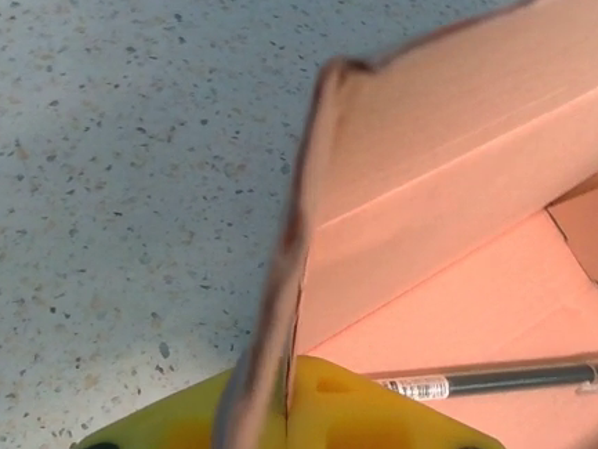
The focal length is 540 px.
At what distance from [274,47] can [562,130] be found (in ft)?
0.459

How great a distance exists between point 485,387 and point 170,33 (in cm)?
19.3

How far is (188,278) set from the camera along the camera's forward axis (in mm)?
202

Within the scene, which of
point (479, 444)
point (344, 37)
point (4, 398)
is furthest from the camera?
point (344, 37)

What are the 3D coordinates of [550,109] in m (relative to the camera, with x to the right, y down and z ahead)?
(0.056, -0.026, 0.121)

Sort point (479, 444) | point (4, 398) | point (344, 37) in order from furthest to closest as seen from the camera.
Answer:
point (344, 37)
point (4, 398)
point (479, 444)

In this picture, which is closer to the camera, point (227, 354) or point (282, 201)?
point (227, 354)

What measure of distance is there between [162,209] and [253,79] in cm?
7.1

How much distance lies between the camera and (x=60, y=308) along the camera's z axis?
189 mm

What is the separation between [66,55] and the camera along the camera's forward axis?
0.215m

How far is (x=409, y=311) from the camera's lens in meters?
0.214

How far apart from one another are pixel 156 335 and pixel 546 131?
0.466ft

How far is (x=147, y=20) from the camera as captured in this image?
228 mm

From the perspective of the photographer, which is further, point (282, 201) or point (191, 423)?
point (282, 201)

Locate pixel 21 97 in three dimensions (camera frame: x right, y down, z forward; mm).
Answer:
(-110, -50, 206)

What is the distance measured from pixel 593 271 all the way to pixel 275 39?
6.73 inches

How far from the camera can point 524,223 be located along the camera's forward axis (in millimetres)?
232

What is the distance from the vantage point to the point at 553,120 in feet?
0.419

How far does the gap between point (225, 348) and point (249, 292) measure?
22mm

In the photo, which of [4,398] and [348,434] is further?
[4,398]

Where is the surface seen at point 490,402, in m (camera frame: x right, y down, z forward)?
(0.073, 0.068, 0.212)

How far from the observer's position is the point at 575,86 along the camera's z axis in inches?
4.58

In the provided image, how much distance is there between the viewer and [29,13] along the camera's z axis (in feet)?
0.710
